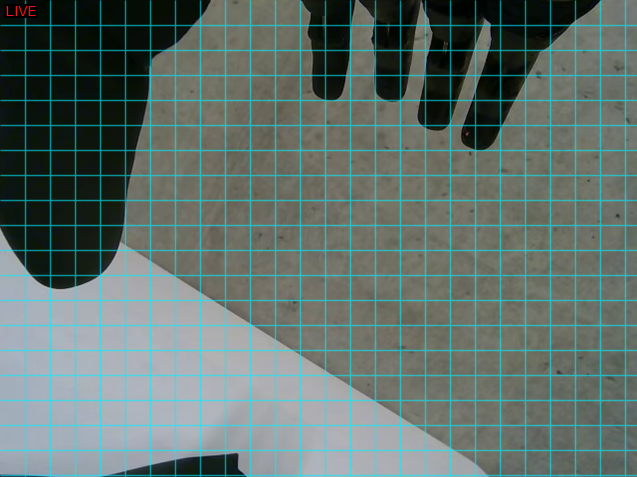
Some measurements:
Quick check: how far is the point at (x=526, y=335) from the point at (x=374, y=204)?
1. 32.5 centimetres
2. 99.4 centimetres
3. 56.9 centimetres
1
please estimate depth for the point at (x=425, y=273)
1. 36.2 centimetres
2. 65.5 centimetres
2
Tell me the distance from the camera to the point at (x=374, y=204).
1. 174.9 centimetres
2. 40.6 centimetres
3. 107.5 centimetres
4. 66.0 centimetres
4
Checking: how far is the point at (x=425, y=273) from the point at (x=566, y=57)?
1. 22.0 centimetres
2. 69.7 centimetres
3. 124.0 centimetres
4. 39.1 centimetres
4
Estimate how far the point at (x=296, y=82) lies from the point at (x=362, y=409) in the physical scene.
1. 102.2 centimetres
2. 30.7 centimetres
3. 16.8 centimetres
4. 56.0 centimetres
4
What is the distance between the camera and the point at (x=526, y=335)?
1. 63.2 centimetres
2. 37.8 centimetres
1
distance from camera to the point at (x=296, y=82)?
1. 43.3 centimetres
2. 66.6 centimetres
2
